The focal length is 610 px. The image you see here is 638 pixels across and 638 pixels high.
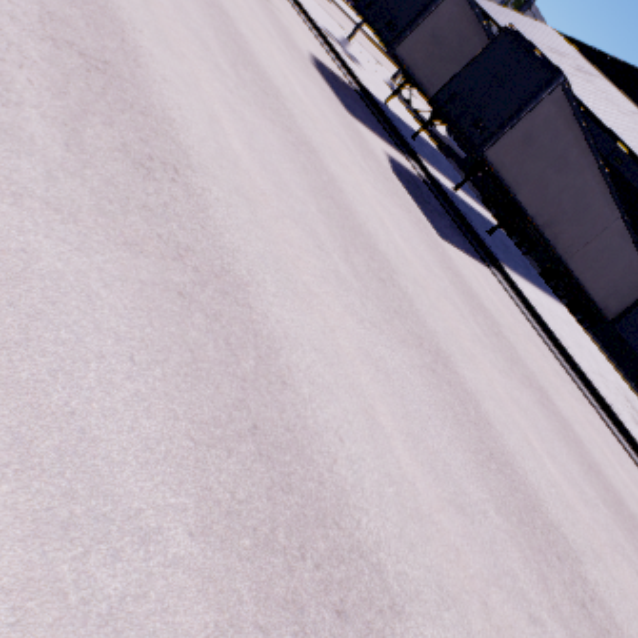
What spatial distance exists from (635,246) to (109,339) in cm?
2299

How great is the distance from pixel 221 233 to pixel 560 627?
5.04 metres

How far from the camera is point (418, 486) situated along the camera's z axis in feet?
17.8

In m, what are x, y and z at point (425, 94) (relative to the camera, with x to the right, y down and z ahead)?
(3.59, -7.28, 19.92)

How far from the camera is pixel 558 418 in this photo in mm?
10470

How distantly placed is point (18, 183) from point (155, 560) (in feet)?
9.56

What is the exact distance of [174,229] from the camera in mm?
5783

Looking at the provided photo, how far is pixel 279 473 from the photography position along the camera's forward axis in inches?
169

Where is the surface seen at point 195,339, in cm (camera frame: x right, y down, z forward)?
(-88, 17, 479)

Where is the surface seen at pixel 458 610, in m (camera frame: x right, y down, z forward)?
(1.08, 2.26, 4.49)

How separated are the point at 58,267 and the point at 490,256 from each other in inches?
545

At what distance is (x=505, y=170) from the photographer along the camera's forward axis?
16.4 metres

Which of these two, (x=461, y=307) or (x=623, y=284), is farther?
(x=623, y=284)

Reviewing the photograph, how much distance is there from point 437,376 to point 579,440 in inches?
175

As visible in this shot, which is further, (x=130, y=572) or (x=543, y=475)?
(x=543, y=475)

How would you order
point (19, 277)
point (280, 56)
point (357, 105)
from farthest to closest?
point (357, 105)
point (280, 56)
point (19, 277)

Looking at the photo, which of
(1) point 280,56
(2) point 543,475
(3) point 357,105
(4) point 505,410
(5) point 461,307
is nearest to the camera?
(2) point 543,475

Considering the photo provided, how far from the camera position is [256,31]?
1547 cm

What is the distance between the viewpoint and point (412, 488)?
5.33 m

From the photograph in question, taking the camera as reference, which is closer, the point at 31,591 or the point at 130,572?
the point at 31,591

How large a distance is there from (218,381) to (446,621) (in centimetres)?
244

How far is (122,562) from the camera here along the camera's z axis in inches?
121

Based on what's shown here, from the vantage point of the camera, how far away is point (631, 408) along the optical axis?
15382 mm
